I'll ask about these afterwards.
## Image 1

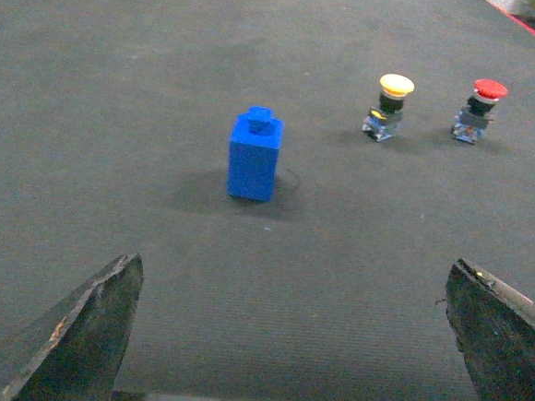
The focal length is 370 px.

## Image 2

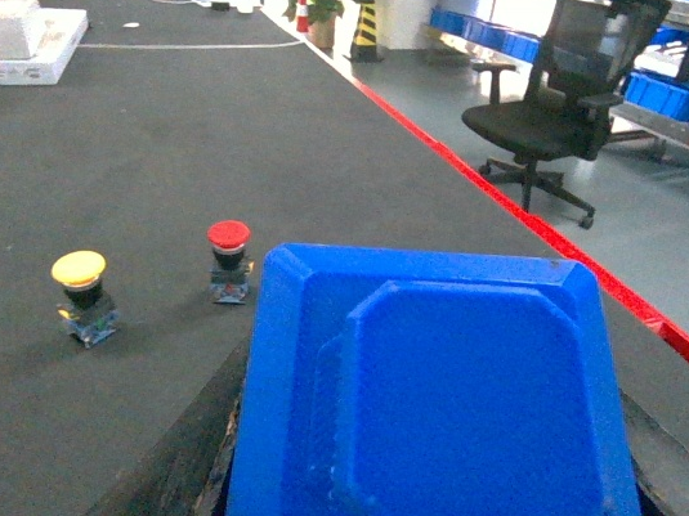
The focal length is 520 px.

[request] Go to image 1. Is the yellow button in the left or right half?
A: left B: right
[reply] B
